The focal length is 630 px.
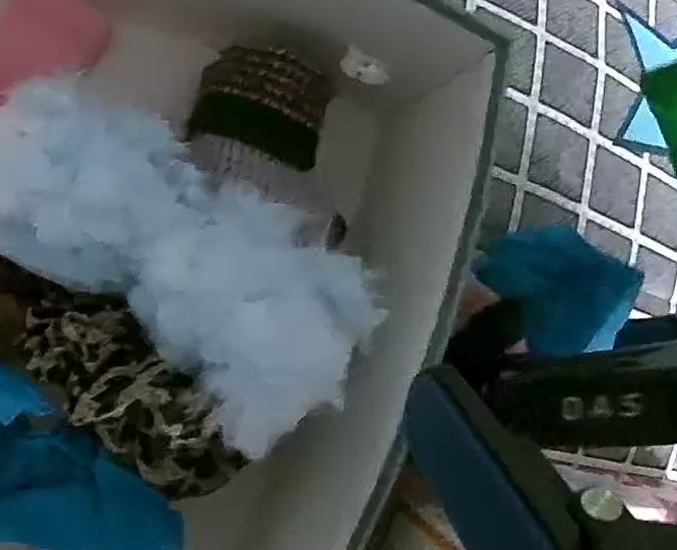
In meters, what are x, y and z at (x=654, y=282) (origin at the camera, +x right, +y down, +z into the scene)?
(0.176, 0.009, 0.311)

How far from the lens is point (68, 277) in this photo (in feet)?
0.51

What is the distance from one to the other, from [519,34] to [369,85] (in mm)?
104

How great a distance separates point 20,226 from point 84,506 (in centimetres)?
8.8

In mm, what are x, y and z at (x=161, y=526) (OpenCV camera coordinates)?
(-49, 77, 174)

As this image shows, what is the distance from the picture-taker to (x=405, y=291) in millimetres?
188

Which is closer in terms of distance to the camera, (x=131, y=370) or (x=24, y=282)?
(x=131, y=370)

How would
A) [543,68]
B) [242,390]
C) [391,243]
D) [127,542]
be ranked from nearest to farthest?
[242,390]
[127,542]
[391,243]
[543,68]

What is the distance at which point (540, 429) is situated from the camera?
16.7 cm

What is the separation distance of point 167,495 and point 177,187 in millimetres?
96

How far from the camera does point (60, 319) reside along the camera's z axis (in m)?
0.15

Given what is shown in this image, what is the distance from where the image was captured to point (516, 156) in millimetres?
278

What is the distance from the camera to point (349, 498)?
0.558 ft

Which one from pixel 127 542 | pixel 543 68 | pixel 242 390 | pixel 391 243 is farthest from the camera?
pixel 543 68

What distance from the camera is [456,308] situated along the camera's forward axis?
165 mm

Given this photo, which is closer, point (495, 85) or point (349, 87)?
point (495, 85)

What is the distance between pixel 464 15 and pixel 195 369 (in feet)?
0.40

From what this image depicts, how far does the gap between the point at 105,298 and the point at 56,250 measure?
0.02 metres

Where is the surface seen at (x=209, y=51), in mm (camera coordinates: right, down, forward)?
(-47, -86, 226)

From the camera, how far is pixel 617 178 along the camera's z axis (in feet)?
0.99

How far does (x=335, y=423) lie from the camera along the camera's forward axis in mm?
198

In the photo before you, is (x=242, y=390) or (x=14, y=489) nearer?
(x=242, y=390)
